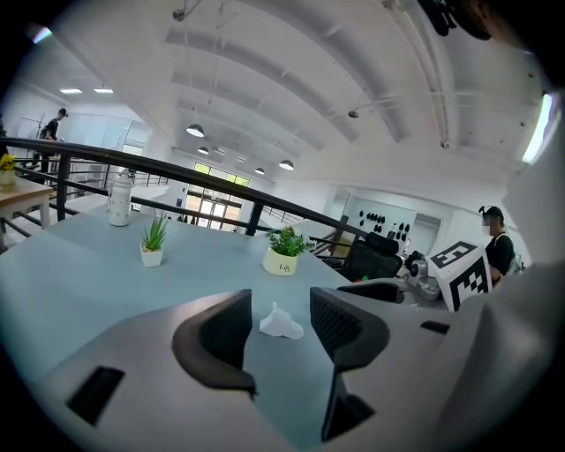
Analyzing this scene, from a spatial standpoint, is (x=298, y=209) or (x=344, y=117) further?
(x=344, y=117)

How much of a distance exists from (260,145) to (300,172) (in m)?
1.992

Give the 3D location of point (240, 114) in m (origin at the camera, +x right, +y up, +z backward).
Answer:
(-1.348, 3.510, -3.370)

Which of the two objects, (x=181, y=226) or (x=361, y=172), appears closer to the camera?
(x=181, y=226)

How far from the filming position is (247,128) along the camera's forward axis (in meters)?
4.021

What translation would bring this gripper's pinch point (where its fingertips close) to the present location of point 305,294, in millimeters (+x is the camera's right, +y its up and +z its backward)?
(63, -166, -288)

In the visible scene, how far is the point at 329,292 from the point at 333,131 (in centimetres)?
472.7

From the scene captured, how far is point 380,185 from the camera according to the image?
3.018 m

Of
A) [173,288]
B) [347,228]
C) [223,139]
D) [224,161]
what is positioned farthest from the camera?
[224,161]

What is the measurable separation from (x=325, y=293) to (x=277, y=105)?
4374mm

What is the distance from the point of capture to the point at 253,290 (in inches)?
13.19

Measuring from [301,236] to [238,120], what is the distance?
16.478 ft

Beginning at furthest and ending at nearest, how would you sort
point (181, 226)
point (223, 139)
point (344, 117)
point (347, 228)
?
1. point (223, 139)
2. point (344, 117)
3. point (347, 228)
4. point (181, 226)

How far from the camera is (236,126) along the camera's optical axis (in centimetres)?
395.4

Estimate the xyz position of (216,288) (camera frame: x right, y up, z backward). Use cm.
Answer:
(-16.2, -15.1, -28.8)

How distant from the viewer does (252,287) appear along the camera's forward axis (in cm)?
34.6

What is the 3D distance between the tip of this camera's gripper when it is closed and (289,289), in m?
0.324

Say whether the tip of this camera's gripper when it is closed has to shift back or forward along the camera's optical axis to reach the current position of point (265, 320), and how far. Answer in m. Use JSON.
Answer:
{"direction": "forward", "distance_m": 0.120}

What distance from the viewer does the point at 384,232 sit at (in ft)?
13.802

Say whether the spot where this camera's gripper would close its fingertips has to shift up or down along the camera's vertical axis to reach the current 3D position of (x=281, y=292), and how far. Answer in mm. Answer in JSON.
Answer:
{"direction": "down", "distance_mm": 141}

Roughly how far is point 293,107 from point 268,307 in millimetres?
4287

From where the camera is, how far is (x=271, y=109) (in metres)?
3.067

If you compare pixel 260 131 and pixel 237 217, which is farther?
pixel 237 217

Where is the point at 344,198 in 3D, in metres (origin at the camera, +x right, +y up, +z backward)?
(2.620, 1.193, -5.381)

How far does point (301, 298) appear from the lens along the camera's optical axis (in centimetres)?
36.6

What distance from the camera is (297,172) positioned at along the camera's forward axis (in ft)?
17.769

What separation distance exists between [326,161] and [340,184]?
1.137 meters
